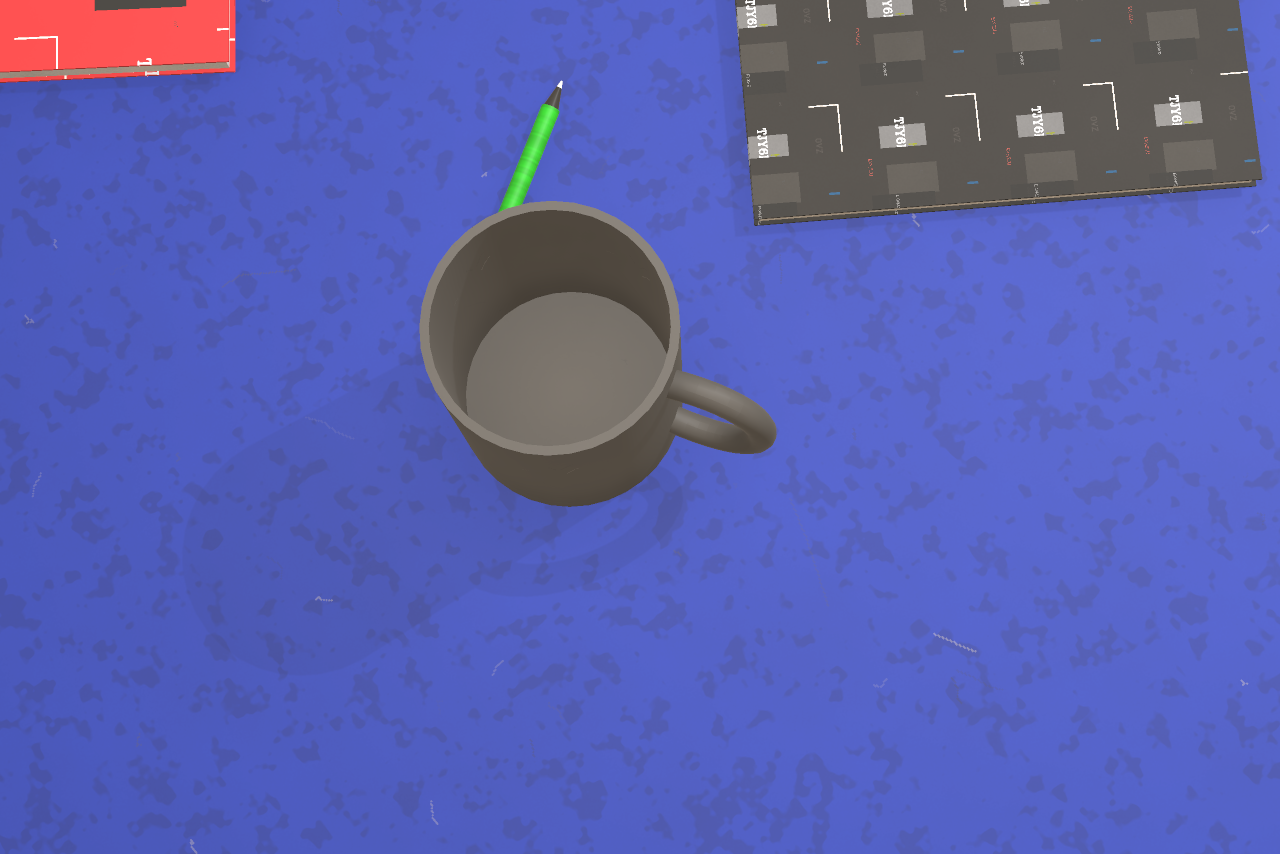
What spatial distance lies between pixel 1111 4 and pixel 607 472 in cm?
26.7

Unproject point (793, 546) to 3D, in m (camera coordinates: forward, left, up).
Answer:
(0.764, -0.056, -0.044)

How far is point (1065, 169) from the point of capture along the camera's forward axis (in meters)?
0.777

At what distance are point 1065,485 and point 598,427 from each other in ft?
0.564

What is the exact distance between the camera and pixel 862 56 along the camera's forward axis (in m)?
0.787

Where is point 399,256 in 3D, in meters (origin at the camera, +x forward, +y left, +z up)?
(0.788, 0.090, 0.064)

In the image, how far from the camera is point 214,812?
0.752 meters

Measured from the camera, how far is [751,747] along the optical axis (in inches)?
29.56

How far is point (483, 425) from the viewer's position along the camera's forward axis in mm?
771

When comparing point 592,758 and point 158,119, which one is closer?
point 592,758

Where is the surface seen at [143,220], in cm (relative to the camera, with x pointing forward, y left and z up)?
(79.3, 18.8, 7.8)

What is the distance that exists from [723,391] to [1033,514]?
0.151 m

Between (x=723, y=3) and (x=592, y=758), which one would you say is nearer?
(x=592, y=758)

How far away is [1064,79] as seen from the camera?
0.783 metres

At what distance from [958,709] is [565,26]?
29.6 centimetres

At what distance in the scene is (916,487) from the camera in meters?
0.766

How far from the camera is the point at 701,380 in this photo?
678 mm

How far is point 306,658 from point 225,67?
0.228 meters

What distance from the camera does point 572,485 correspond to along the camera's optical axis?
0.721 m

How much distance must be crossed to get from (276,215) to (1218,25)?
361 millimetres
